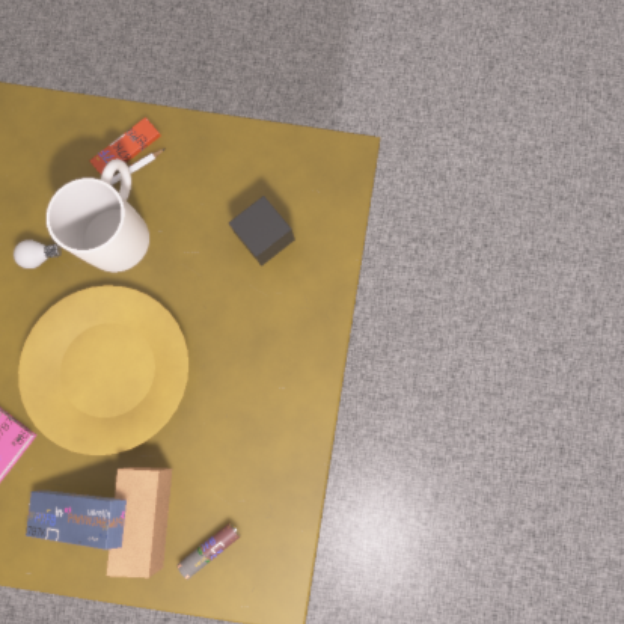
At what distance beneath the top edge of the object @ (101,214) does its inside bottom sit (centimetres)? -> 9
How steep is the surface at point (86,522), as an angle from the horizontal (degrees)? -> 32
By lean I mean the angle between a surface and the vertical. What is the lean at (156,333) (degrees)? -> 69
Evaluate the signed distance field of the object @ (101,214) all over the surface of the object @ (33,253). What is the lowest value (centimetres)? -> 2
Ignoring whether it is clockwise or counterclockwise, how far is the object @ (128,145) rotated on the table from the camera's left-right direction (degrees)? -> 40
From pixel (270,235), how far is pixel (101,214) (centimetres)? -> 20
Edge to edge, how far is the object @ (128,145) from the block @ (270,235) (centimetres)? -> 14
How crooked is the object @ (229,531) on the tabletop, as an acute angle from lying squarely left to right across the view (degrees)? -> 38
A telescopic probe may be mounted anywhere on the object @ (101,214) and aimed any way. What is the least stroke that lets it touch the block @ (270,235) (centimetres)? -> 9
